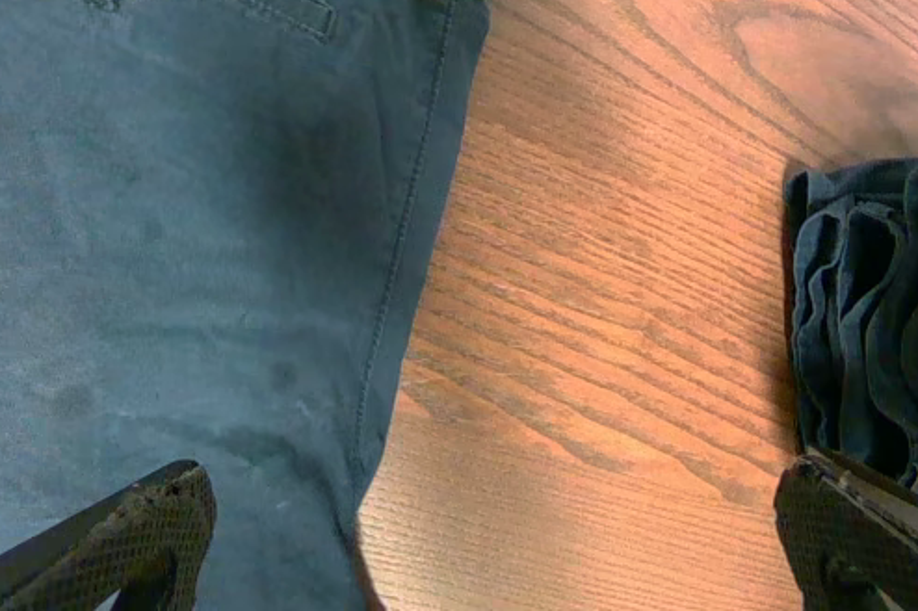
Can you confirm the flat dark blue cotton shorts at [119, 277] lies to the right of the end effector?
nope
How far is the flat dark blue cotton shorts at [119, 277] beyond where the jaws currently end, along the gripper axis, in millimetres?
104
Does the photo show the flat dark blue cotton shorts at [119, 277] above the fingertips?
yep
